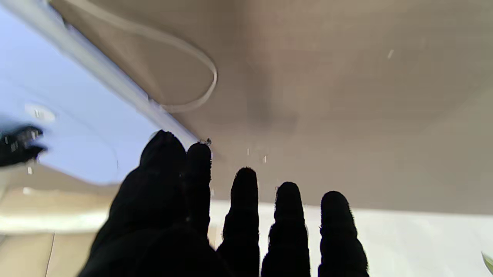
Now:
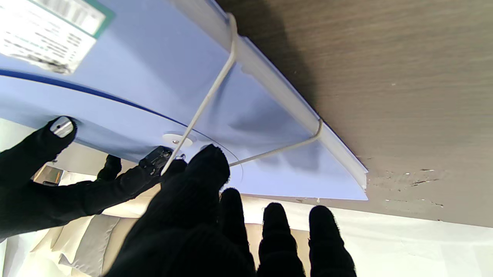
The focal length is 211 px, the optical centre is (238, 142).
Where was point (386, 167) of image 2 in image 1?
[233, 147]
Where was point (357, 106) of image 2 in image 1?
[174, 84]
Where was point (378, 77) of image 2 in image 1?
[170, 60]
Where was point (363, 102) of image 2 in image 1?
[175, 80]
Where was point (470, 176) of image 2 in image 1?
[286, 153]
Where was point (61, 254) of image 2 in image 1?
out of view
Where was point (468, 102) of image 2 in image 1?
[232, 83]
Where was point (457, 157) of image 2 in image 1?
[264, 133]
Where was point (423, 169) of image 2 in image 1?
[256, 147]
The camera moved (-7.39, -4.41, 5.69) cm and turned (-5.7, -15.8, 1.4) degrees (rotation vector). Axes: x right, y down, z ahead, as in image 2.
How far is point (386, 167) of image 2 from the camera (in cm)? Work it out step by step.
Same point in image 1: (233, 147)
Lens distortion: small
Without the rotation = (233, 147) rotated by (5.7, 15.8, -1.4) degrees = (292, 125)
Shift in x = 292 − 386 = -94 px
Pixels from centre = 292 − 238 = 54 px
Depth = (focal length × move right − pixels from centre × move ahead) ÷ shift = (211 × (-7.39) − 54 × 5.69) ÷ (-94) = (-1559.29 − 307.26) ÷ (-94) = -1866.55 ÷ (-94) = 19.9 cm
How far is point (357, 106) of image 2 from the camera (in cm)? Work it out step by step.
Same point in image 1: (174, 84)
Lens distortion: small
Without the rotation = (174, 84) rotated by (5.7, 15.8, -1.4) degrees = (231, 65)
Shift in x = 231 − 357 = -126 px
Pixels from centre = 231 − 238 = -7 px
Depth = (focal length × move right − pixels from centre × move ahead) ÷ shift = (211 × (-7.39) − (-7) × 5.69) ÷ (-126) = (-1559.29 − (-39.83)) ÷ (-126) = -1519.46 ÷ (-126) = 12.1 cm
